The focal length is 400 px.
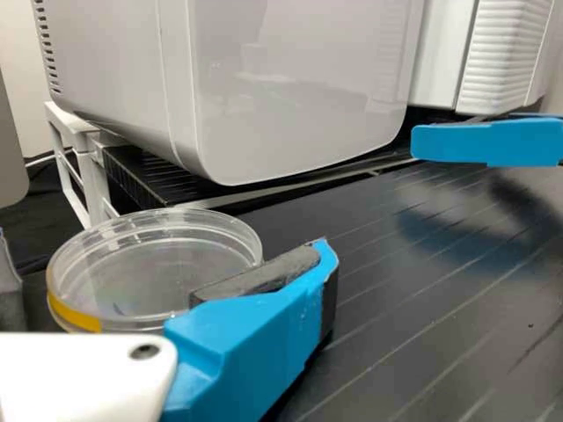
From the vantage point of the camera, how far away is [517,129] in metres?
0.28

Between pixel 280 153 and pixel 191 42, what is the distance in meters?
0.11

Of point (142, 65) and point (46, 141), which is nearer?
point (142, 65)

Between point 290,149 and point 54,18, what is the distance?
27.1 centimetres

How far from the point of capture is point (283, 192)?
1.132ft

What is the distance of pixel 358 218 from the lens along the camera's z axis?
0.27m

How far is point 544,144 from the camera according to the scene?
272 mm

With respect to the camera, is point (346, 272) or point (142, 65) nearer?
point (346, 272)

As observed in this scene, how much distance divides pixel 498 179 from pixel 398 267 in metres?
0.20

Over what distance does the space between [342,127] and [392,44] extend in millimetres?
94

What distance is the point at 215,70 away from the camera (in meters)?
0.25

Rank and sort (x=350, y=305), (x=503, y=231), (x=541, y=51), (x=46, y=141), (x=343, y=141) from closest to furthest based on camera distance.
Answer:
(x=350, y=305), (x=503, y=231), (x=343, y=141), (x=541, y=51), (x=46, y=141)

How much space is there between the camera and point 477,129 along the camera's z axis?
0.29 m

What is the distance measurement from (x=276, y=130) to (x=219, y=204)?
0.238 ft

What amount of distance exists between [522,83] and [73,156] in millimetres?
712

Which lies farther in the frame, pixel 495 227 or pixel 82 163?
pixel 82 163

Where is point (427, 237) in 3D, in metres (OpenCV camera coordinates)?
(0.091, 0.018, 0.244)

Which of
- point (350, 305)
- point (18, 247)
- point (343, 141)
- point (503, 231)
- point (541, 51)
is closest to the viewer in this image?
point (350, 305)

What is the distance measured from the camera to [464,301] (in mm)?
184

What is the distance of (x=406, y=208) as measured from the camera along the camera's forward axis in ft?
0.94

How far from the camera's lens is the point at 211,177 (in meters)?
0.27

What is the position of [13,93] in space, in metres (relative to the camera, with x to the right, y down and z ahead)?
(-0.653, -0.282, 0.978)

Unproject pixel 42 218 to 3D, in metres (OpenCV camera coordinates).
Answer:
(-0.385, 0.017, 0.649)
